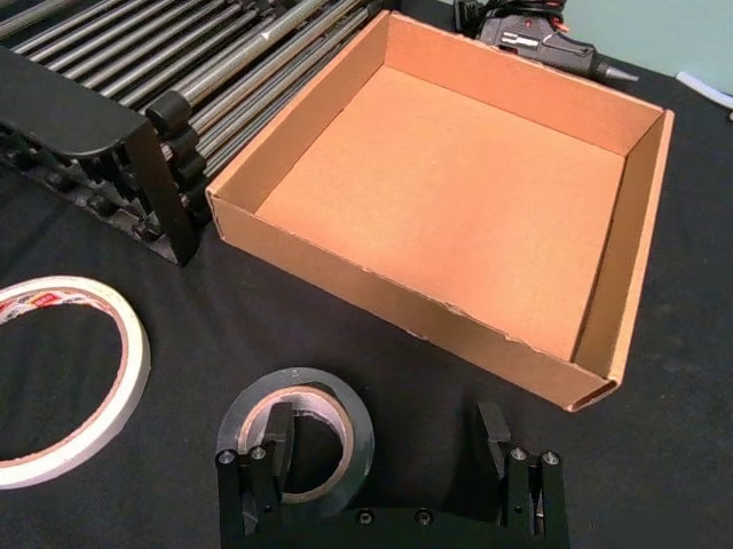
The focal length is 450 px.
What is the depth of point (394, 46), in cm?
32.8
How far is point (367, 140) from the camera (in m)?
0.297
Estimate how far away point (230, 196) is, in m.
0.227
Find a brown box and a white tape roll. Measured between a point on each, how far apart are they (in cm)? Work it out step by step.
Brown box: at (464, 189), depth: about 28.0 cm
White tape roll: at (29, 296), depth: about 21.4 cm
Gap across the image: about 23.1 cm
Depth gap = 28.0 - 21.4 = 6.6 cm
Distance = sqrt(gap across the image^2 + depth gap^2) = sqrt(23.1^2 + 6.6^2) = 24.0 cm
